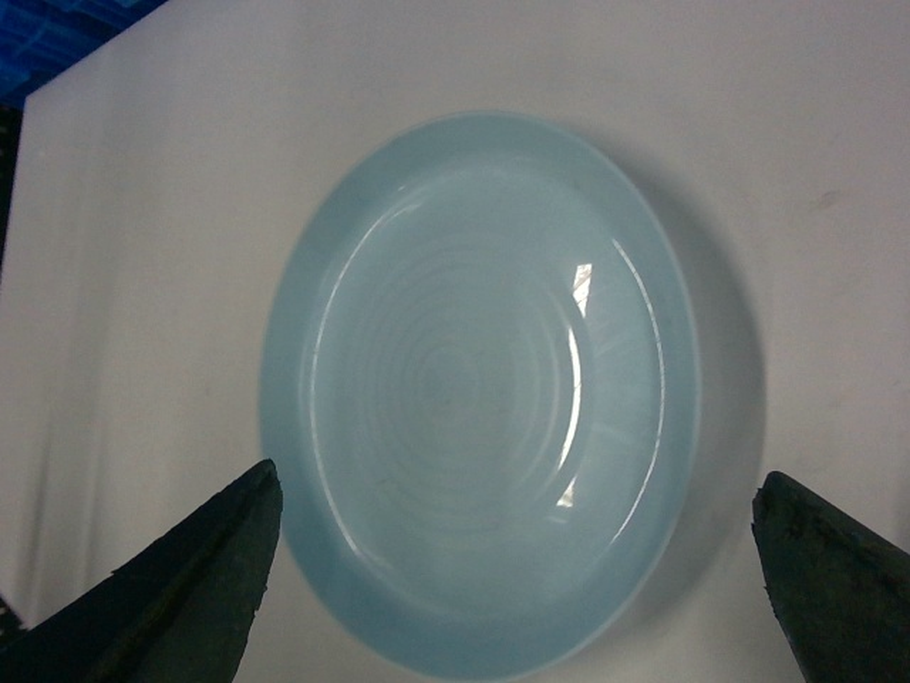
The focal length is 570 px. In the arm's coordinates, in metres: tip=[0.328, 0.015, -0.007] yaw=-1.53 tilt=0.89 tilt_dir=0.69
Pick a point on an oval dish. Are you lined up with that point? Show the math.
Oval dish: pixel (477, 392)
Going straight down, the gripper lands at: (656, 467)
Offset right in the picture: about -0.062 m
Offset up in the picture: about 0.024 m
Picture right, in the arm's axes = (cos(yaw), sin(yaw)) = (cos(-1.53), sin(-1.53)) = (0.041, -0.999)
Picture up, in the arm's axes = (-sin(yaw), cos(yaw)) = (0.999, 0.041)
Move = offset right * picture right + offset up * picture up = -0.062 * (0.041, -0.999) + 0.024 * (0.999, 0.041) = (0.021, 0.063) m
Target = tip + move = (0.328, 0.015) + (0.021, 0.063) = (0.349, 0.078) m
Distance to move = sqrt(0.021^2 + 0.063^2) = 0.066 m
Lined up (within 0.02 m)? 0.066 >= 0.02, so no
